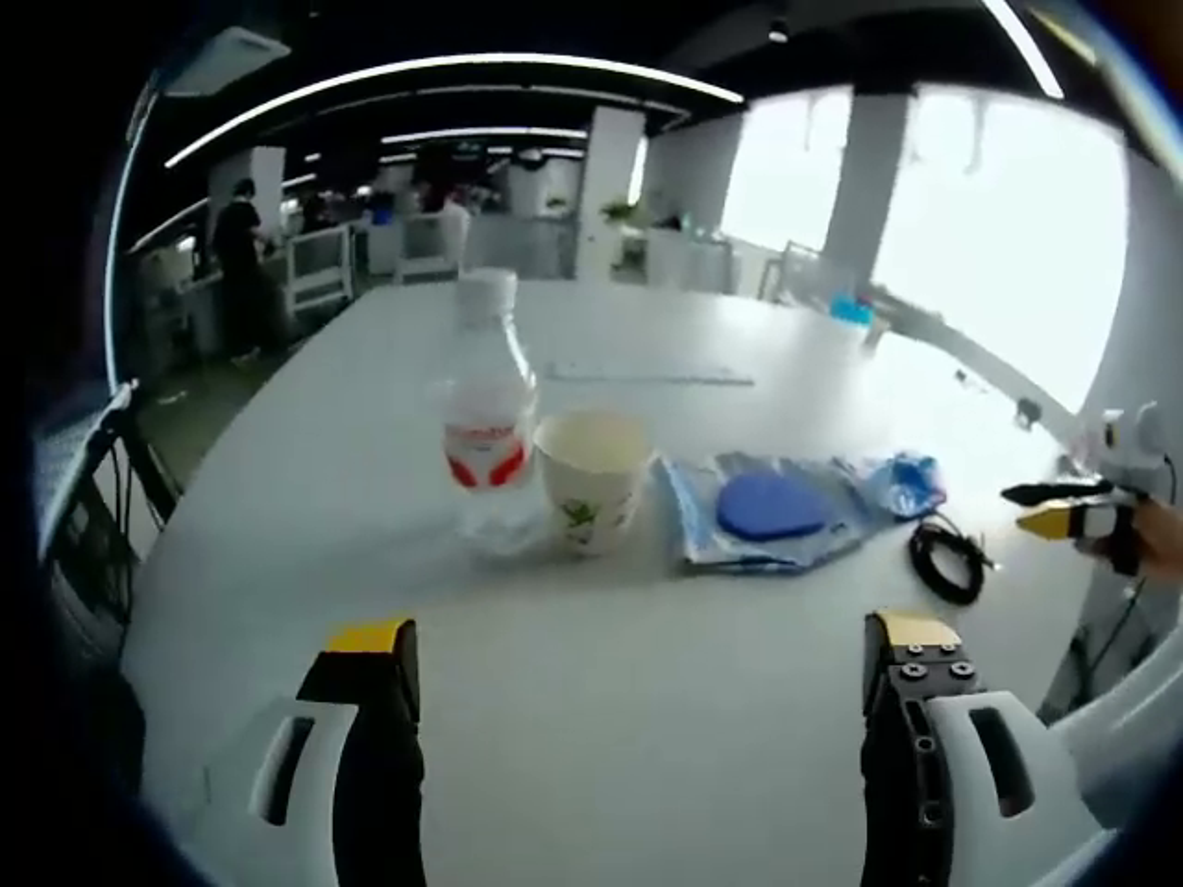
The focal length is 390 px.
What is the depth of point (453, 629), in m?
0.199
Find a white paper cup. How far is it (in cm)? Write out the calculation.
Position in the image: (594, 453)
Endpoints: (586, 412), (615, 544)
Size in pixels = sqrt((615 - 586)**2 + (544 - 412)**2) = 135 px
Real size ~ 9.0 cm
Depth = focal length * real size / size in pixels = 390 * 9.0 / 135 = 26.0 cm
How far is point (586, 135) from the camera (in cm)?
415.5
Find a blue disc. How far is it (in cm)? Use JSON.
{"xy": [766, 507], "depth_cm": 31.3}
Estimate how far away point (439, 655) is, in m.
0.184
